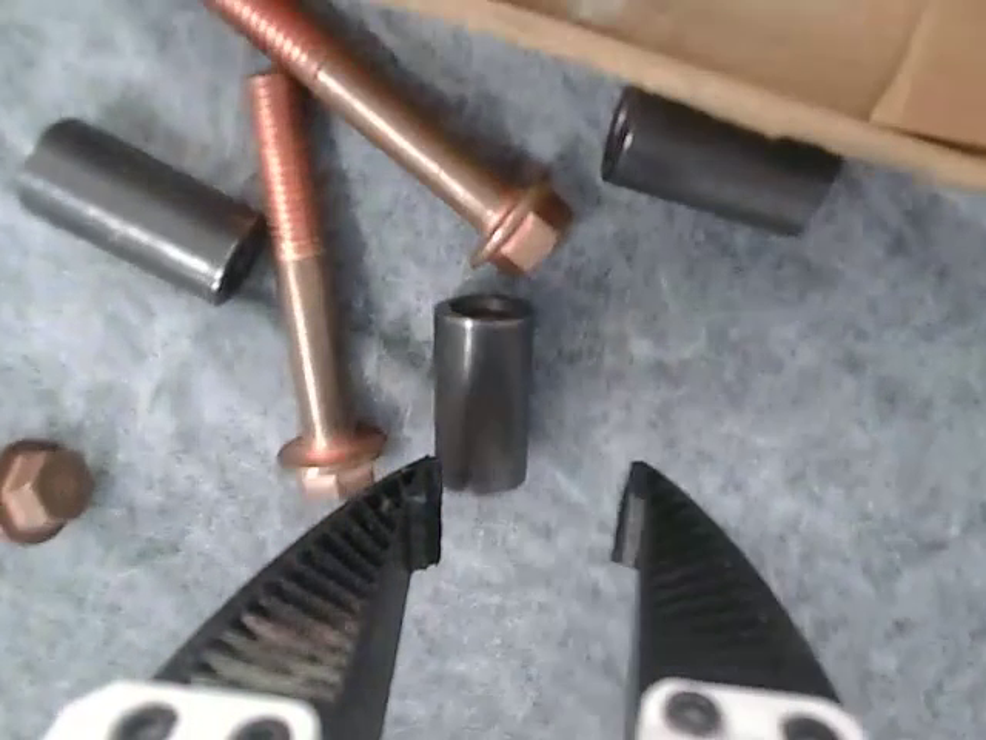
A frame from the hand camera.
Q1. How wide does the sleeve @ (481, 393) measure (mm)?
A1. 17mm.

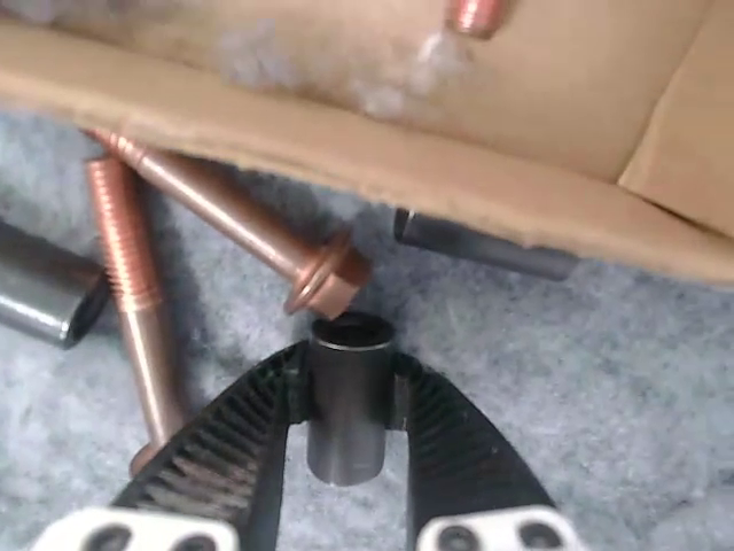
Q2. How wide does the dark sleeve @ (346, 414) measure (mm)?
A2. 18mm.

